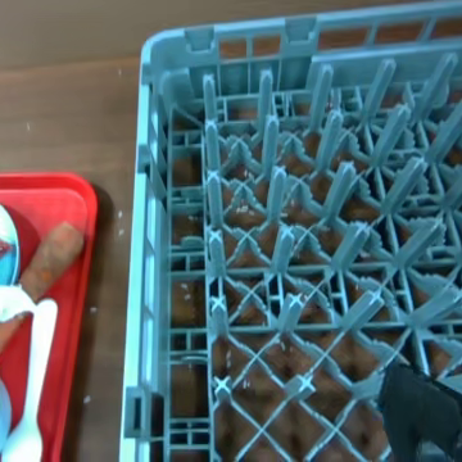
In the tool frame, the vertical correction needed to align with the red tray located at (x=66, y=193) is 8 centimeters down.
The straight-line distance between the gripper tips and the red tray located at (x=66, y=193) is 38 centimeters.
